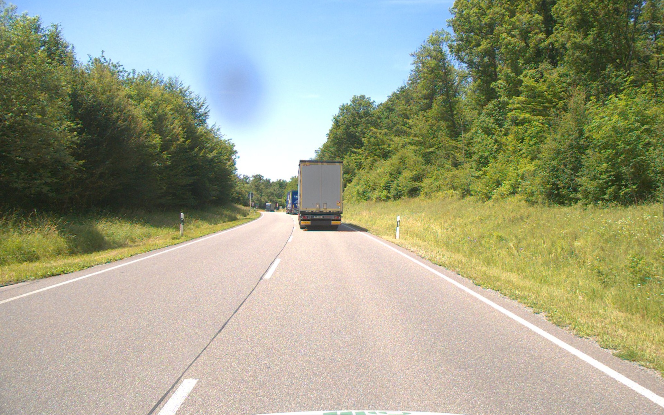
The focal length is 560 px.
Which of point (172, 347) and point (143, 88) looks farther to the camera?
point (143, 88)

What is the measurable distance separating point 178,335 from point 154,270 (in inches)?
271

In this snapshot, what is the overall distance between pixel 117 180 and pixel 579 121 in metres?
24.1

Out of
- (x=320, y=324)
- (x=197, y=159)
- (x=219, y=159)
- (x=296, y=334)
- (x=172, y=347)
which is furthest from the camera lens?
(x=219, y=159)

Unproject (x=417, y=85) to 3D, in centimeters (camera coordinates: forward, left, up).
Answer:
(5813, -833, 1174)

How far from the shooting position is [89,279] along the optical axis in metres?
11.3

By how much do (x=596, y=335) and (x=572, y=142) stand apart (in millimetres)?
17801

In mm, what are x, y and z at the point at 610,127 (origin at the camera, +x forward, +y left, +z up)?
(20359, -9961, 2670)

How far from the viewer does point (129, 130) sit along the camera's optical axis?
3113cm

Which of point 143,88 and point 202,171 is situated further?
point 202,171

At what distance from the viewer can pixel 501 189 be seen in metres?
32.4

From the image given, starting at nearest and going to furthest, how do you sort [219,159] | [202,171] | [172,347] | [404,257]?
[172,347] < [404,257] < [202,171] < [219,159]

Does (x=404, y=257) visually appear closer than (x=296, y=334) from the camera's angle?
No

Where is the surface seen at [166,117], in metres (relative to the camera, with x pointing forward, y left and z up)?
(43.82, 13.39, 6.50)

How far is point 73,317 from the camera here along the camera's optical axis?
24.6 feet

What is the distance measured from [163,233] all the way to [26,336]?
838 inches

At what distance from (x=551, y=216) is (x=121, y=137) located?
2239 cm

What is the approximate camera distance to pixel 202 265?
14.0 meters

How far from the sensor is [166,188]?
4863 cm

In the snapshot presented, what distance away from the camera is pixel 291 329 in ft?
22.5

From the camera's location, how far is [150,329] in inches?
266

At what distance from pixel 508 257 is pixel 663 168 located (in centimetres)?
751

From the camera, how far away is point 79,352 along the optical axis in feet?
18.9
